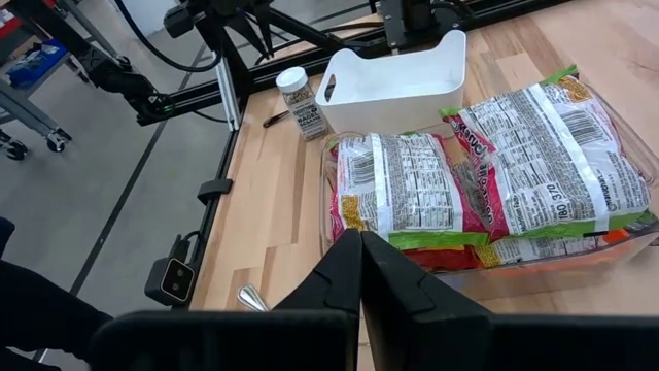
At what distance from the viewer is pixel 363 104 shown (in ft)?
1.415

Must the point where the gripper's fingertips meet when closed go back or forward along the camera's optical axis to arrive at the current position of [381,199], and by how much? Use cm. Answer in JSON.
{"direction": "forward", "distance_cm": 14.9}

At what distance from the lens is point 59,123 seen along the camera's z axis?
3.339 metres

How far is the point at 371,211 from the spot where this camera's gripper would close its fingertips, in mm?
156

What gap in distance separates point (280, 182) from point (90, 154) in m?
2.940

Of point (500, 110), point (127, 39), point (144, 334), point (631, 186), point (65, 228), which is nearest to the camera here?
point (144, 334)

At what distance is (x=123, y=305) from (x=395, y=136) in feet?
5.917

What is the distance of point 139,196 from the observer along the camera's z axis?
2.131 meters

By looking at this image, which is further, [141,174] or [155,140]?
[155,140]

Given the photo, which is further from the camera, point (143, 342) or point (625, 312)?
point (625, 312)

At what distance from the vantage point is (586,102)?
0.824 ft

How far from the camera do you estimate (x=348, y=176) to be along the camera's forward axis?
29.2 centimetres

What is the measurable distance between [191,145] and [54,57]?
198.3cm

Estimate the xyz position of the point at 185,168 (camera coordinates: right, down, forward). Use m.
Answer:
(-0.937, -0.124, 2.157)

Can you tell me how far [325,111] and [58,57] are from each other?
149.55 inches

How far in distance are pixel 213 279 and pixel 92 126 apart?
11.217 ft

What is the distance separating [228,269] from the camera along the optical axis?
43.7cm

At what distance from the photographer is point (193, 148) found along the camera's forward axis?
2265 mm

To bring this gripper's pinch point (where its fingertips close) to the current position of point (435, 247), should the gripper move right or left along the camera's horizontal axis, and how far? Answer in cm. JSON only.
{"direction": "right", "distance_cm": 7.1}

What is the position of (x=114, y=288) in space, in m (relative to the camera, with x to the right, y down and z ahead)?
(-1.113, 0.516, 1.709)

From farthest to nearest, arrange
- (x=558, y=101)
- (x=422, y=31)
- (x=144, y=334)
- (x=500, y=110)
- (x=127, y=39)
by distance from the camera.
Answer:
(x=127, y=39) > (x=422, y=31) > (x=500, y=110) > (x=558, y=101) > (x=144, y=334)

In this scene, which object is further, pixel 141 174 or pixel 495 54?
pixel 141 174

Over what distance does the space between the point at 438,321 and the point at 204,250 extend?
467 millimetres

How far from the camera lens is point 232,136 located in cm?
62.6

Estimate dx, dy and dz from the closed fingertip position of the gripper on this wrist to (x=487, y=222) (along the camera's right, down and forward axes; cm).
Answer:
(10.6, 0.7, 13.8)

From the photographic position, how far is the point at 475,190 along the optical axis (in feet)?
0.897

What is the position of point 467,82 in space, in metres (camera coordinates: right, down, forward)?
(0.209, -0.159, 0.508)
